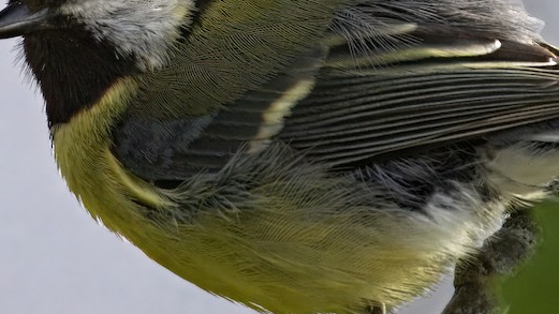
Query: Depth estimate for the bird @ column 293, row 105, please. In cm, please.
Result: Approximately 25.4 cm.
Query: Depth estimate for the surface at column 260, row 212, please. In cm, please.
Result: Approximately 25.2 cm.
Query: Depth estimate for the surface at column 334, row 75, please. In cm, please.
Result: Approximately 25.4 cm.
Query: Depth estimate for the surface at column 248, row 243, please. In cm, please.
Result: Approximately 25.2 cm.
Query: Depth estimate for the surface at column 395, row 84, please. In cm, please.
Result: Approximately 25.1 cm.
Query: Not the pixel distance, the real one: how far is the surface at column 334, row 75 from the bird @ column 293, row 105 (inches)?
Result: They're about 0.3 in apart.
